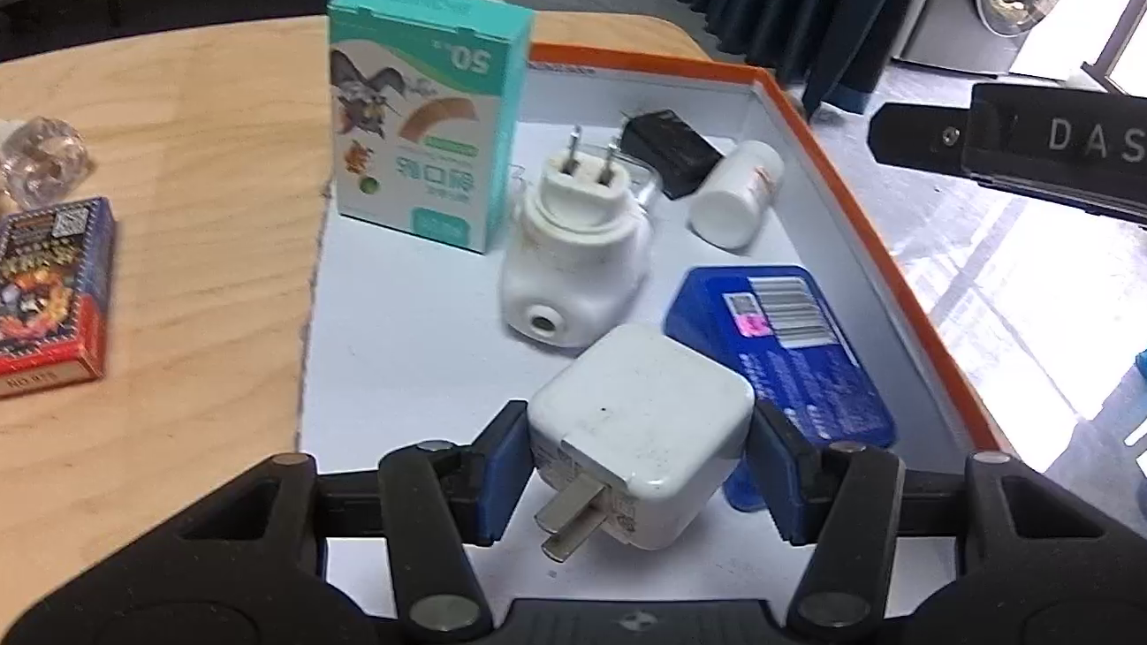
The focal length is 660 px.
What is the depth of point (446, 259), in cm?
26.3
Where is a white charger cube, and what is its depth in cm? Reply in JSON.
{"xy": [640, 436], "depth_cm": 13.0}
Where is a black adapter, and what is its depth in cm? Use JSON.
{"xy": [668, 150], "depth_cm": 32.6}
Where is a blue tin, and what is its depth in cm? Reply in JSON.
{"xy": [786, 352], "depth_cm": 22.9}
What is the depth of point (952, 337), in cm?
93.9
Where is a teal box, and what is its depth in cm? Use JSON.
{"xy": [424, 113], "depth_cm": 22.4}
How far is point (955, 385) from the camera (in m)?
0.223
